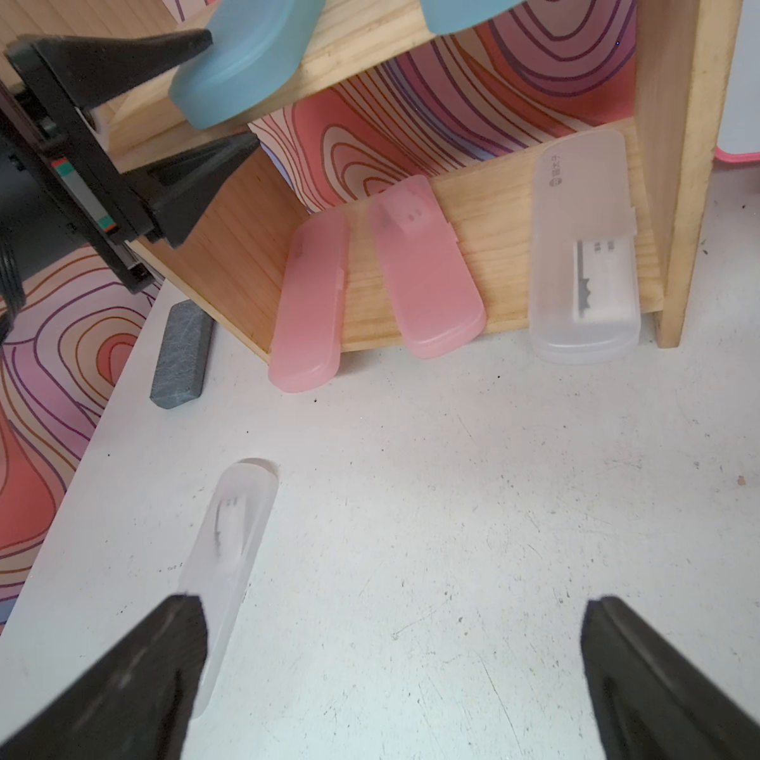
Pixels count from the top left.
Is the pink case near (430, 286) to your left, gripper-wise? No
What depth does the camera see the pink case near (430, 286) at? 38.5 centimeters
